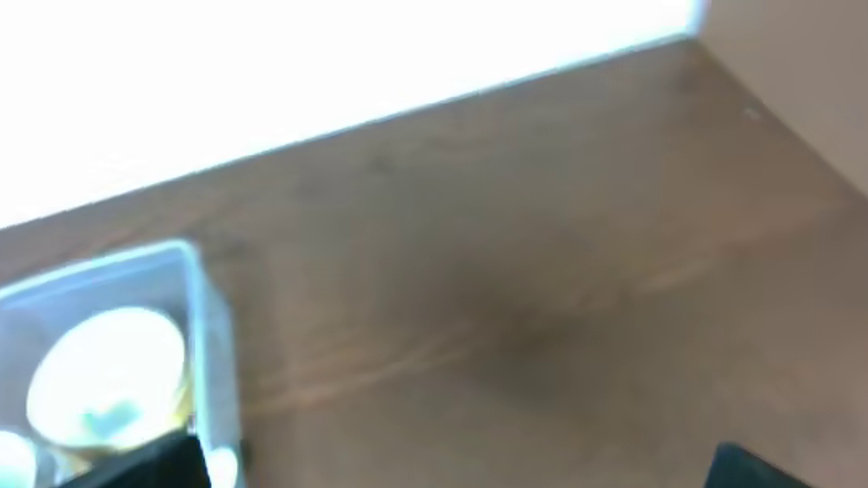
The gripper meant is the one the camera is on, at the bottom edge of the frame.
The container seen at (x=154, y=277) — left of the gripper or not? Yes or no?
Yes.

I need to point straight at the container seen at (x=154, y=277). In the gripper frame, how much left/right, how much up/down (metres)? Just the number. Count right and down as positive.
-0.260, 0.108

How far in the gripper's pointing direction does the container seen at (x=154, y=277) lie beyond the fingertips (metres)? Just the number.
0.344

